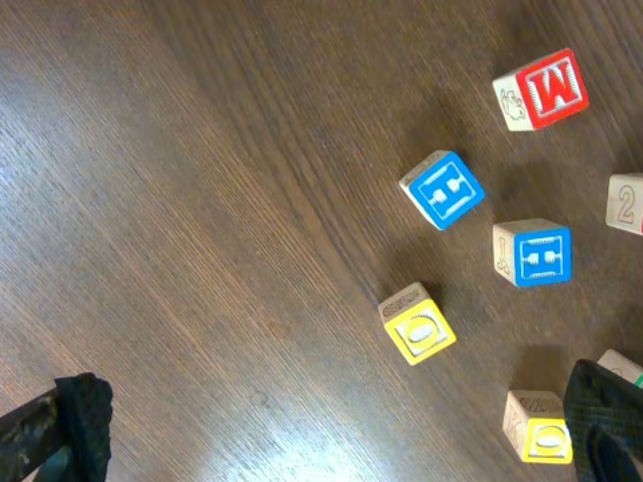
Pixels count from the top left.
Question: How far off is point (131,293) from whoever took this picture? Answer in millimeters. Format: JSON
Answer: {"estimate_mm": 272}

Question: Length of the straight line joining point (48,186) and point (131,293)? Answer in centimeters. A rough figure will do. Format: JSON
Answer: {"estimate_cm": 8}

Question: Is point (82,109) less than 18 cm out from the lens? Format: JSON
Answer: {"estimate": false}

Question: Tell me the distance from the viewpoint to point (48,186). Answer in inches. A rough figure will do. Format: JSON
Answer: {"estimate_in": 10}

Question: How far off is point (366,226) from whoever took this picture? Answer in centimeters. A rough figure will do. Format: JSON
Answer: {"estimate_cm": 26}

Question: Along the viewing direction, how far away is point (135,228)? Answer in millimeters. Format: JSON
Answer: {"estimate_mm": 262}

